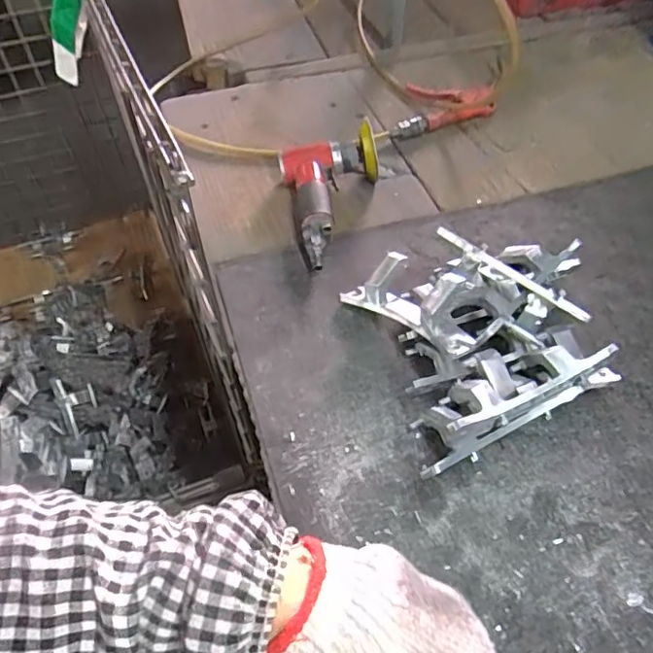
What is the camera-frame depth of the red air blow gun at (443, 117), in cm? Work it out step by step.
Edges: (404, 91), (495, 91)
Actual span across the line of sight ~ 12.4 cm
Apparent span = 495 - 404 = 91 px
Focal length ~ 580 px
Distance = focal length * actual span / apparent span = 580 * 12.4 / 91 = 79.0 cm
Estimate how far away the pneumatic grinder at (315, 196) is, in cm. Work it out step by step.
Edges: (290, 148), (321, 268)
Actual span across the line of sight ~ 13.9 cm
Apparent span = sqrt((321 - 290)**2 + (268 - 148)**2) = 124 px
Distance = focal length * actual span / apparent span = 580 * 13.9 / 124 = 65.0 cm
